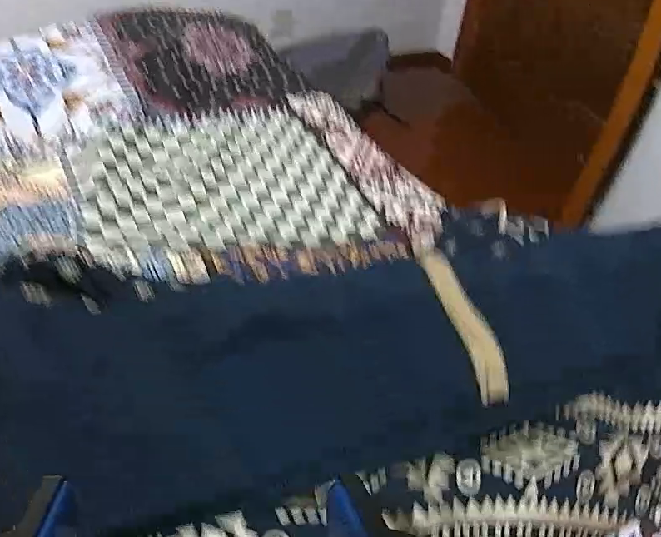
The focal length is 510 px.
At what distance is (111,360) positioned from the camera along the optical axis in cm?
19.0

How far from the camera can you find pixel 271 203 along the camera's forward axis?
443mm

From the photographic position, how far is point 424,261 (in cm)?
25.9

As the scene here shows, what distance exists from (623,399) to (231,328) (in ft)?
0.674

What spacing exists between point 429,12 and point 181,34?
67.08 inches

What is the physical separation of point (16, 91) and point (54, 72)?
0.168 ft

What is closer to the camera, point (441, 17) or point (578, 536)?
point (578, 536)

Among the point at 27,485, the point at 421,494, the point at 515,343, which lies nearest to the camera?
the point at 27,485

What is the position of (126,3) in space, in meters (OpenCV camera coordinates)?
(-0.485, -0.729, 1.162)

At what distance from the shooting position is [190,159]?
44.8cm

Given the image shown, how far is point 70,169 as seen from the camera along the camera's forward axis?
402 millimetres

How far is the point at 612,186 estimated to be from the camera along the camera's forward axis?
1.125m

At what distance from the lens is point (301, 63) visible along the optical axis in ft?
4.477

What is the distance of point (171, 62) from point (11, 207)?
26.2 cm

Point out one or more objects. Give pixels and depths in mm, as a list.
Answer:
- bed (218,188): 434 mm
- folded navy garment (285,371): 204 mm

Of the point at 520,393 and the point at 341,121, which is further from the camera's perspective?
the point at 341,121

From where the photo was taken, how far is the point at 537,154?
5.900ft

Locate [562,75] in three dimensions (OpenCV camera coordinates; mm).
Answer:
(893, -734, 1687)
